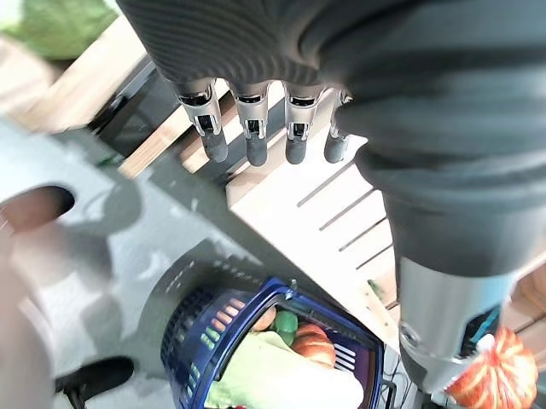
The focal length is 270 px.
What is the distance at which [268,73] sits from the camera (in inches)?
3.21

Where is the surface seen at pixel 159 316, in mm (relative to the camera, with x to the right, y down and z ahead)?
(-313, 251, 697)

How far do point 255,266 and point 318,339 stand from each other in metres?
0.311

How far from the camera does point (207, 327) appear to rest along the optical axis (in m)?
0.474

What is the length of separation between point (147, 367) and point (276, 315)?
14.61 inches

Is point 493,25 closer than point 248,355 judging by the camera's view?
Yes

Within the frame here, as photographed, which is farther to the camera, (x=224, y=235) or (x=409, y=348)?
(x=224, y=235)

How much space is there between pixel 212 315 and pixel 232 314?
5.4 cm

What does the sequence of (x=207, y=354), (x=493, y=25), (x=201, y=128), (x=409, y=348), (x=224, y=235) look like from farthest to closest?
1. (x=224, y=235)
2. (x=207, y=354)
3. (x=201, y=128)
4. (x=409, y=348)
5. (x=493, y=25)

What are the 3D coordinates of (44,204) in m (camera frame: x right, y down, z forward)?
(-0.440, -0.031, 0.500)

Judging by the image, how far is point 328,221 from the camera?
1.664 ft

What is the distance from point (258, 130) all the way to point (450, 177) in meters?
0.119

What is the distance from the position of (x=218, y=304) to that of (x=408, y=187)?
0.491 m

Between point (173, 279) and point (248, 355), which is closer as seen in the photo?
point (248, 355)

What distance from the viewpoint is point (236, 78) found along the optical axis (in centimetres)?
8.6

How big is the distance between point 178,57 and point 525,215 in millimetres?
99

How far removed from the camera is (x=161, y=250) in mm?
691

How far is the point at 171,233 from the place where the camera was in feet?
2.300

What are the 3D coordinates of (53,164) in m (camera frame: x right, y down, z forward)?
(-0.474, -0.117, 0.560)

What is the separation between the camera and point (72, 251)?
58.7 cm

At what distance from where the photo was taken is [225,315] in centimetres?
46.7

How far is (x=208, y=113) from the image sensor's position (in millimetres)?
135

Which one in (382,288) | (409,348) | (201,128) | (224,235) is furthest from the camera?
(224,235)
